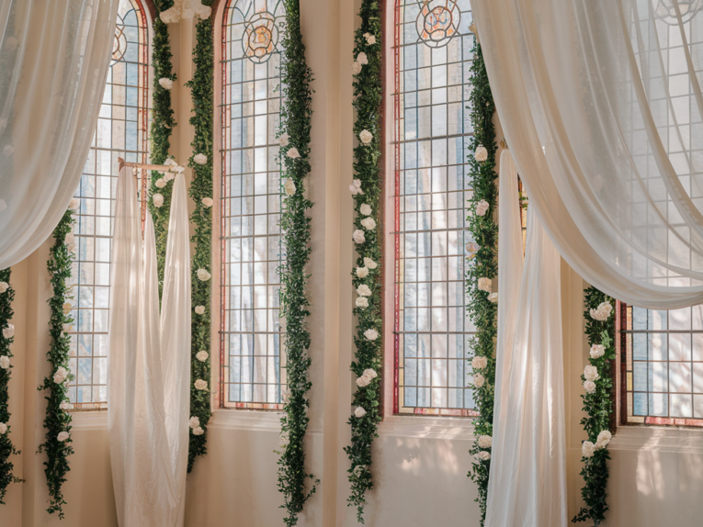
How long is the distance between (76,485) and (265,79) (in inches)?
149

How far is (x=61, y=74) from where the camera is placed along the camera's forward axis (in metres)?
3.66

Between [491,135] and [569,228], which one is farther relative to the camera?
[491,135]

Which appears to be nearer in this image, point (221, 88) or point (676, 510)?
point (676, 510)

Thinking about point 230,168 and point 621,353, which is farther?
point 230,168

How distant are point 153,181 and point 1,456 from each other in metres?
2.59

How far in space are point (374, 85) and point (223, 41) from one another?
1669mm

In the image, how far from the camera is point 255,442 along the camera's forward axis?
662cm

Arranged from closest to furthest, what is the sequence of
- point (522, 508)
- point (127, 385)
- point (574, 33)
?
point (574, 33) < point (522, 508) < point (127, 385)

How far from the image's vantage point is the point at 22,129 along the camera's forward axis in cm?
355

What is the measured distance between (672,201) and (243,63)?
471 cm

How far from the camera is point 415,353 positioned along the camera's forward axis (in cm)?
634

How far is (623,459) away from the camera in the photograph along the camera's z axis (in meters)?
5.40

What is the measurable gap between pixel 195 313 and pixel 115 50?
2451 mm

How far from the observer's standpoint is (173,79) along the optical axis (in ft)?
23.4

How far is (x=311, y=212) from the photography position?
21.5 ft

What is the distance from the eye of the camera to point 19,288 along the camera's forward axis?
634 centimetres

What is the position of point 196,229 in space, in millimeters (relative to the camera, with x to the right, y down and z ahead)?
(-1370, -304, 6968)

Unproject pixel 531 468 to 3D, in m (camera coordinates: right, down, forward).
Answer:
(1.13, 1.29, 5.07)

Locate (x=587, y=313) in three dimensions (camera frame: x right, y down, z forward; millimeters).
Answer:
(1612, 343, 5535)

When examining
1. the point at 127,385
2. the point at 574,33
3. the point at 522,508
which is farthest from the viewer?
the point at 127,385

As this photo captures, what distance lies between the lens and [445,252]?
6.27 metres

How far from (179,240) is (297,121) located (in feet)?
4.61
